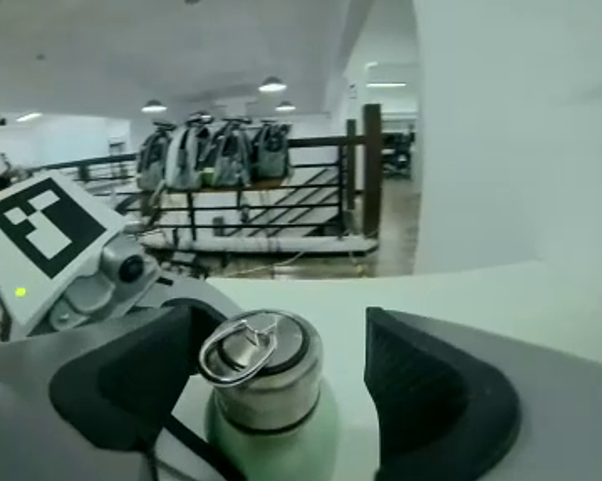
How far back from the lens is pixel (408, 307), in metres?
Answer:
0.352 metres from the camera.
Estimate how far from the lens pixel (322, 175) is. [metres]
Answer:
It's about 2.275 metres away.
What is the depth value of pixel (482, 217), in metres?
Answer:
Around 0.583 metres.
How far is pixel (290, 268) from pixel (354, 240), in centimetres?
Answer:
Straight line: 65.4 centimetres.
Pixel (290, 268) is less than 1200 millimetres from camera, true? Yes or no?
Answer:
no
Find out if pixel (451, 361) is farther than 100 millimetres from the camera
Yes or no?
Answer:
no
